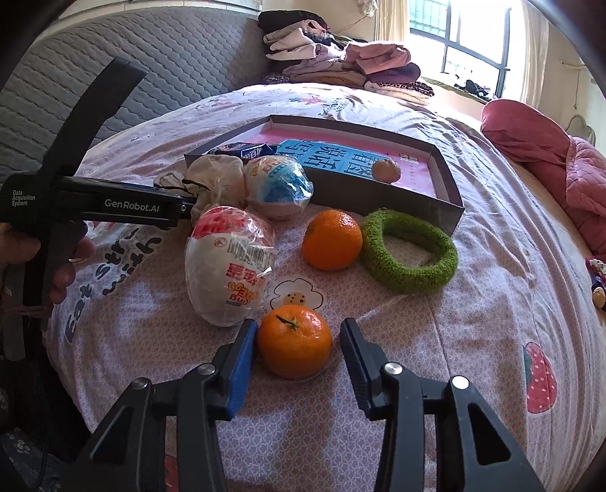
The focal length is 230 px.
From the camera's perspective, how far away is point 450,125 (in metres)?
0.519

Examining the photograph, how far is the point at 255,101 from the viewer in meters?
0.566

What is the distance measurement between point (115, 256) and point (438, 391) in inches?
9.54

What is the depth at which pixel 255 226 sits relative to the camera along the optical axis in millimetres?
123

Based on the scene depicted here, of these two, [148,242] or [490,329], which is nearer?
[490,329]

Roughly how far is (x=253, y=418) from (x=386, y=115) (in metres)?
0.672

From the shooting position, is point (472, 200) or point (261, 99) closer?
point (472, 200)

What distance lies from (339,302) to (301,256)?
1.72 inches

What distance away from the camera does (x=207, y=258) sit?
109 mm

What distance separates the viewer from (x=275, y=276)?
0.501 ft

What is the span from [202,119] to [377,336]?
0.596 metres

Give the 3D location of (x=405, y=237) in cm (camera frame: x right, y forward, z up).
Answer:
(8.4, 17.3, 2.2)

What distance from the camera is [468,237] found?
181 millimetres

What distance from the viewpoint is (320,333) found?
0.344 ft

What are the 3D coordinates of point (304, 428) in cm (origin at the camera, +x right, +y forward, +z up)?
(0.2, 9.2, -7.9)

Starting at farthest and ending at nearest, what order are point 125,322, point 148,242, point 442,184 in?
point 442,184 → point 148,242 → point 125,322

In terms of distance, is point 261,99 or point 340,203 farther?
point 261,99

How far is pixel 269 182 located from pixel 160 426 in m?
0.152

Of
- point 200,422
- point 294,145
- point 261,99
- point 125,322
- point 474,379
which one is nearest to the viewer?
point 200,422

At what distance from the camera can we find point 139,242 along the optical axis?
0.554 feet

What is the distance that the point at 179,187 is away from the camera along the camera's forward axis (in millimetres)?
156

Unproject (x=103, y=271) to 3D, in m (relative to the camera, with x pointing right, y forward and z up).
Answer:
(-0.173, 0.149, -0.005)

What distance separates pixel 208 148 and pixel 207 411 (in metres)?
0.299
